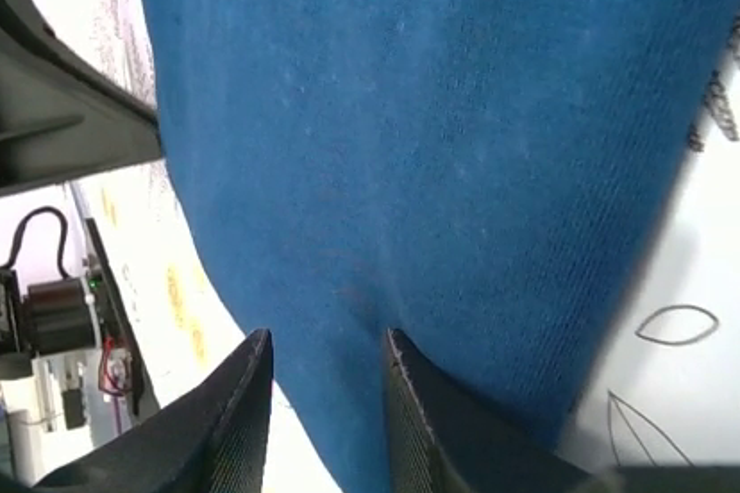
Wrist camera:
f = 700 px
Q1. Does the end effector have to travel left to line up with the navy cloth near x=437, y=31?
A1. No.

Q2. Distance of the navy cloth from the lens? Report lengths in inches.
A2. 4.2 inches.

